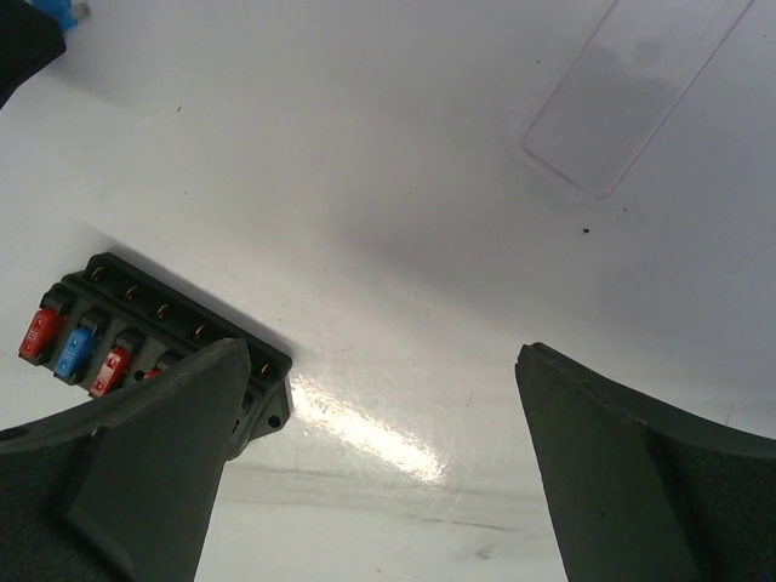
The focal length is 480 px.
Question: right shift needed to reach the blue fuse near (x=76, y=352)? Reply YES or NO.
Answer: NO

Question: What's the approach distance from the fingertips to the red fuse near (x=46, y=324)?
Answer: The fingertips would draw level with the red fuse near (x=46, y=324) after a forward move of 2.0 centimetres.

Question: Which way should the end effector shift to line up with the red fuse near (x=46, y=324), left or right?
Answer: To line up with the red fuse near (x=46, y=324), the gripper must shift left.

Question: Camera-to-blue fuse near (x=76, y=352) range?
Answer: Relative to the camera, the blue fuse near (x=76, y=352) sits at a depth of 17.3 centimetres.

